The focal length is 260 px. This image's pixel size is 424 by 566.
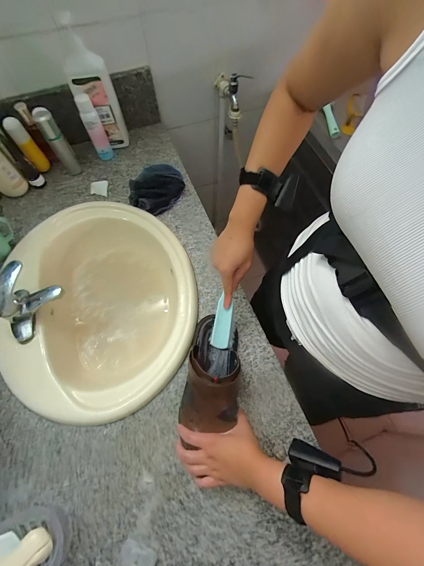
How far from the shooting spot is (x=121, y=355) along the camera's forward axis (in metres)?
0.623

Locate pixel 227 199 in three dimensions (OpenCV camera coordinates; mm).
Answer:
(75, -414, 1276)

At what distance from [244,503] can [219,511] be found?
0.044m

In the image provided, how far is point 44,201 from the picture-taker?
71.1cm

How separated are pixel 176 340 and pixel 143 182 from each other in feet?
1.355

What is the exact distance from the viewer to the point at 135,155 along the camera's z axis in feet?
2.548

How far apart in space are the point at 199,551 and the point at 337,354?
0.394 meters

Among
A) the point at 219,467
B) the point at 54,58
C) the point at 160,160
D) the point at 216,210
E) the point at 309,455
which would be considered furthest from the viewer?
the point at 216,210

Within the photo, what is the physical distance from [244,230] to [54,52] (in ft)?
1.853

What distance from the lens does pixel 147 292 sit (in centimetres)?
68.3

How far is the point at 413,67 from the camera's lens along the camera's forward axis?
183 mm

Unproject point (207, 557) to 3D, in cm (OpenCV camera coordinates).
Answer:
(-0.7, 43.9, 41.4)

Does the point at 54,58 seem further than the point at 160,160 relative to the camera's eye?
No

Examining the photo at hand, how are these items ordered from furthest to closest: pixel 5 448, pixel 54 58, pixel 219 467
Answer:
pixel 54 58, pixel 5 448, pixel 219 467

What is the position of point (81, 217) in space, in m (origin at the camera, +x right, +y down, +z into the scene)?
(-0.342, -0.172, 0.675)

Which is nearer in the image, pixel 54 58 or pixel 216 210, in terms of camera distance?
pixel 54 58

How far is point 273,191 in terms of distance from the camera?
44.9 centimetres

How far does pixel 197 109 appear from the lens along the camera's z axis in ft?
2.950

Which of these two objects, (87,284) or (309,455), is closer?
(309,455)

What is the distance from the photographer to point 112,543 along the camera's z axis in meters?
0.420

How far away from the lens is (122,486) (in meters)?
0.456

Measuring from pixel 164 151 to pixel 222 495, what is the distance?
0.851 metres

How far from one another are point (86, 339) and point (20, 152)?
1.682ft
